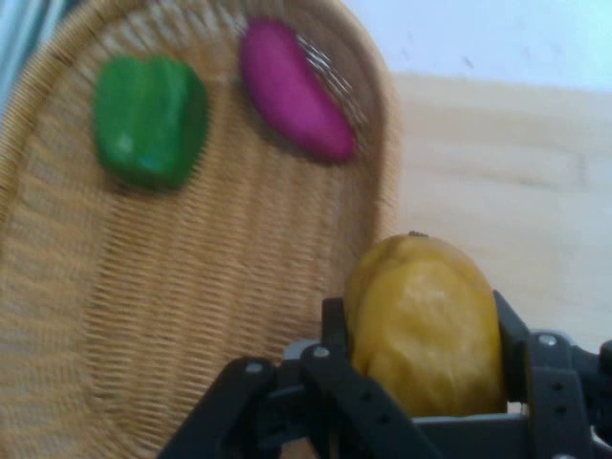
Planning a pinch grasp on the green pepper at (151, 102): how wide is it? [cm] 7.8
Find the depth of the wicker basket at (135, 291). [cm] 40.7
